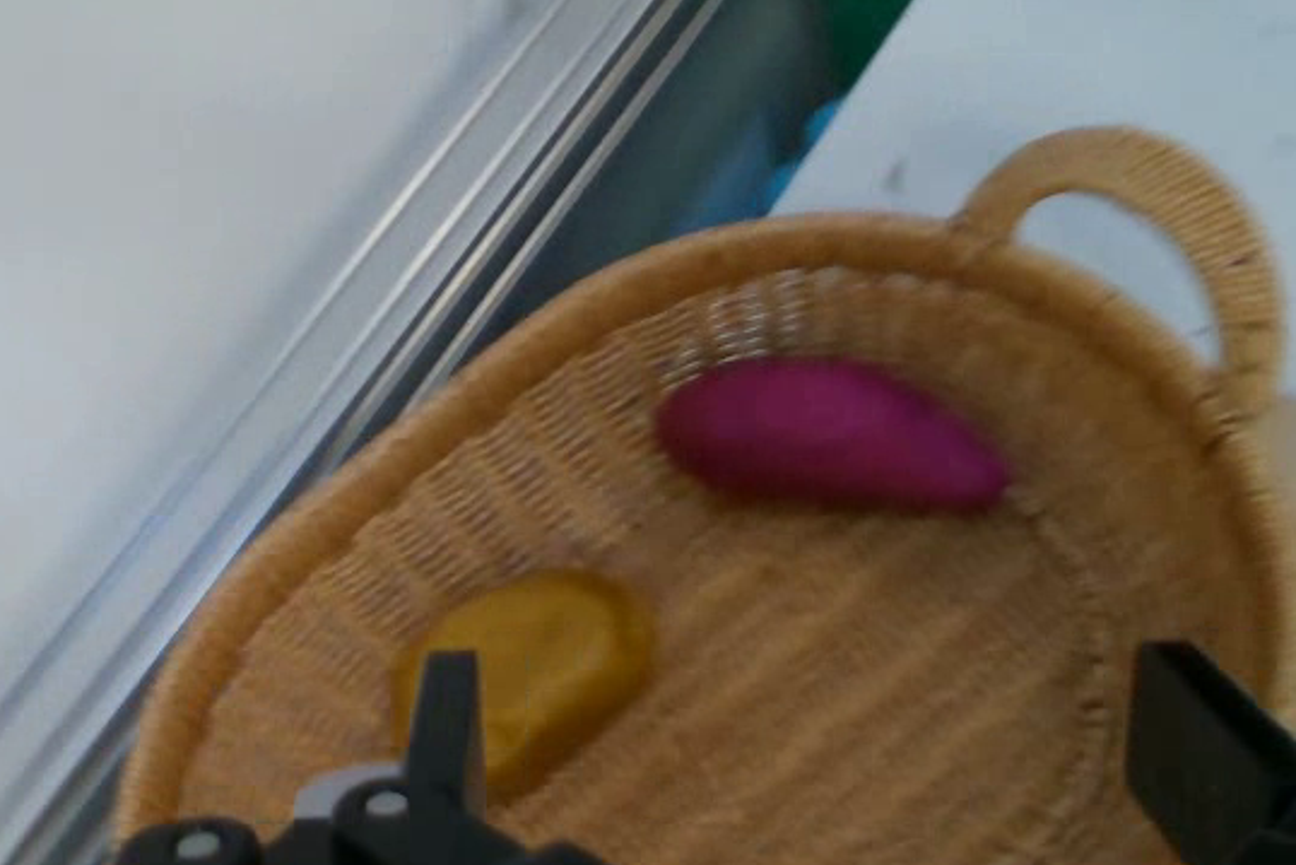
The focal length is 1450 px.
the purple sweet potato width, estimated:
4.8cm
distance from camera to the basket:
46.6cm
the purple sweet potato estimated length:
10.6cm
estimated depth of the purple sweet potato:
48.1cm
